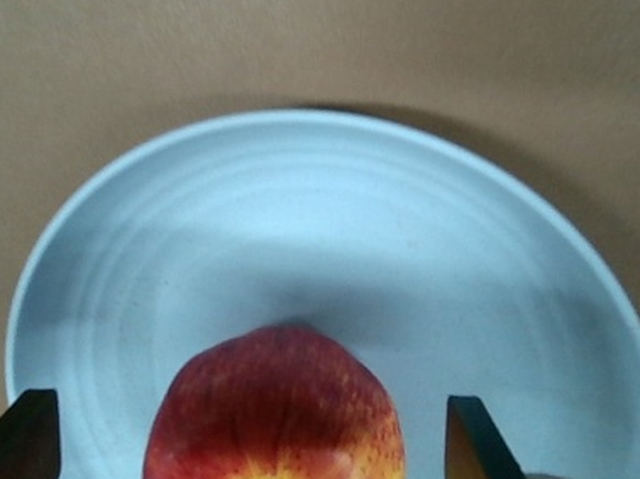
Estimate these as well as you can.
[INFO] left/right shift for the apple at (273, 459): right 0.005 metres
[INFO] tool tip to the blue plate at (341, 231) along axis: 0.037 metres
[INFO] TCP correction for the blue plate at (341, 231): right 0.024 metres, then up 0.046 metres
